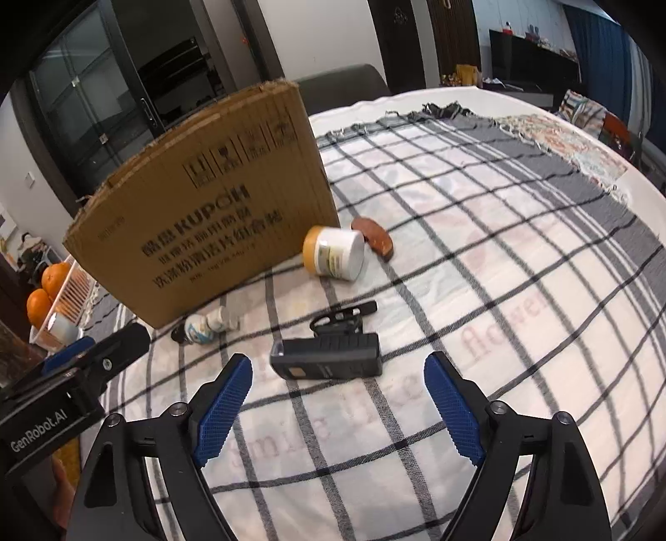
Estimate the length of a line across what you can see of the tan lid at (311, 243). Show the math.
Actual size ≈ 3.6 cm
Edges: (307, 270), (314, 226)
Size in pixels = sqrt((314 - 307)^2 + (270 - 226)^2) = 45 px
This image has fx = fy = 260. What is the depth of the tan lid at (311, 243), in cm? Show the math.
Depth = focal length * actual size / size in pixels = 260 * 3.6 / 45 = 20.8 cm
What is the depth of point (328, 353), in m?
0.152
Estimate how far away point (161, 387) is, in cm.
19.1
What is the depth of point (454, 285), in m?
0.188
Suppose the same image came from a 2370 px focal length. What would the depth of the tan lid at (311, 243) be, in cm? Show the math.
Depth = focal length * actual size / size in pixels = 2370 * 3.6 / 45 = 189.6 cm
